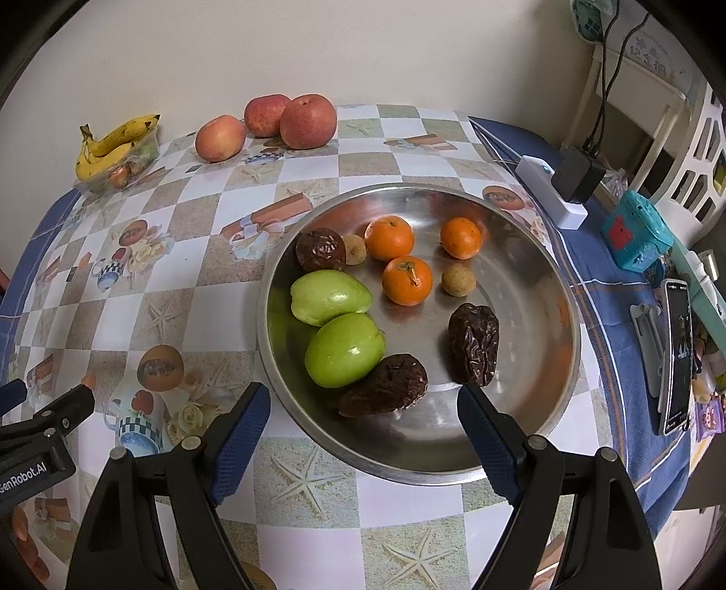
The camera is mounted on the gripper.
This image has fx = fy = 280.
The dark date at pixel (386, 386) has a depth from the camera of 15.1 cm.
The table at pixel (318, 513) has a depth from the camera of 13.7 cm.
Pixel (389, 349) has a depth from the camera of 19.1 cm.
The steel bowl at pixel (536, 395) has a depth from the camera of 16.0 cm.
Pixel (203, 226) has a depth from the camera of 24.7 cm.
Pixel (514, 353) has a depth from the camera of 18.7 cm.
